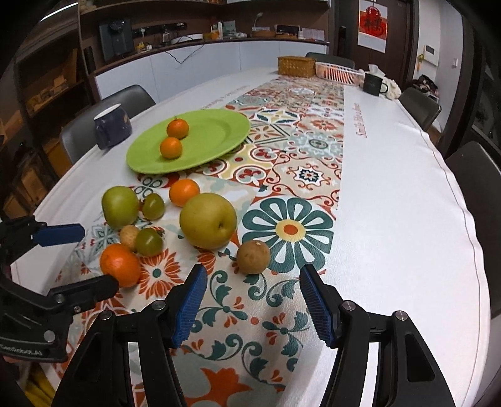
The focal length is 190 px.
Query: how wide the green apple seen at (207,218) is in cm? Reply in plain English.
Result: Probably around 4.8 centimetres.
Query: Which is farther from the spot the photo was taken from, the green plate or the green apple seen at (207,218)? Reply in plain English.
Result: The green plate, by depth.
